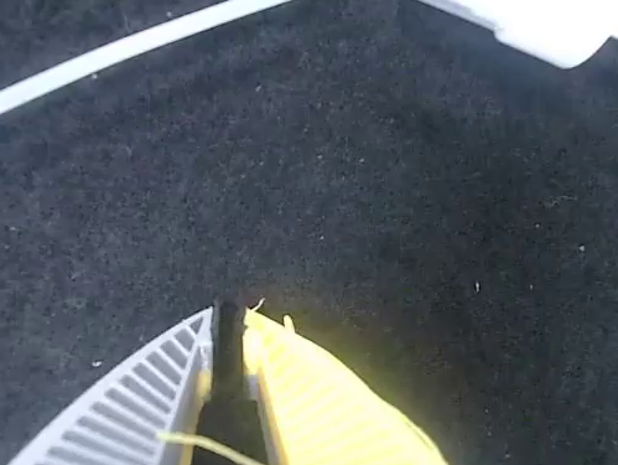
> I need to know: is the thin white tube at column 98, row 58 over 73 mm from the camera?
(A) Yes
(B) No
(A) Yes
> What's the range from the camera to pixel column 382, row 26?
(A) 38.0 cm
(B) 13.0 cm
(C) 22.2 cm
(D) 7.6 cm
(B) 13.0 cm
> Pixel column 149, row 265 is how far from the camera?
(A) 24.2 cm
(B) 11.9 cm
(B) 11.9 cm
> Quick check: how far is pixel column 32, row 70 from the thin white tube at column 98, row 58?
1.3 cm
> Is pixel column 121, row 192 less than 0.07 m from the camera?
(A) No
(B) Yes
(A) No
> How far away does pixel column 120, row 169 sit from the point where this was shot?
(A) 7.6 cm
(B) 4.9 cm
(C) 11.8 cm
(C) 11.8 cm
